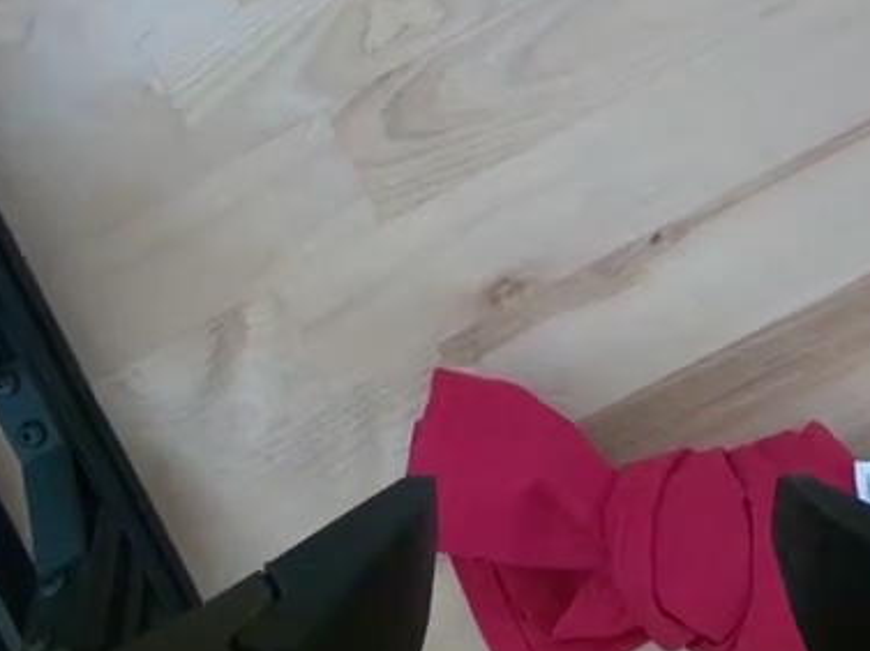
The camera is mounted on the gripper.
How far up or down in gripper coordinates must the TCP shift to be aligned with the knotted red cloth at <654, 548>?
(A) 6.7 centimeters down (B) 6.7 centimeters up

(A) 6.7 centimeters down

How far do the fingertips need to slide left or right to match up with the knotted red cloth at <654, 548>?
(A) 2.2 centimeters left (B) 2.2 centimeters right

(B) 2.2 centimeters right

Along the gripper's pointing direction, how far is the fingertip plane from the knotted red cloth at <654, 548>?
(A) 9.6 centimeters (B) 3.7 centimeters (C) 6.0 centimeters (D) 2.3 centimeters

(A) 9.6 centimeters

